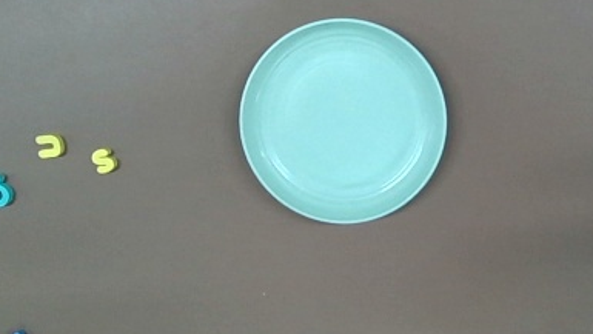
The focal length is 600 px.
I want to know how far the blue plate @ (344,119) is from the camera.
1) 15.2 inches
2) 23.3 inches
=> 2)
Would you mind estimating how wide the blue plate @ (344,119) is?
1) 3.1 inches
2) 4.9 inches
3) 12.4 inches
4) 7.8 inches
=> 4)
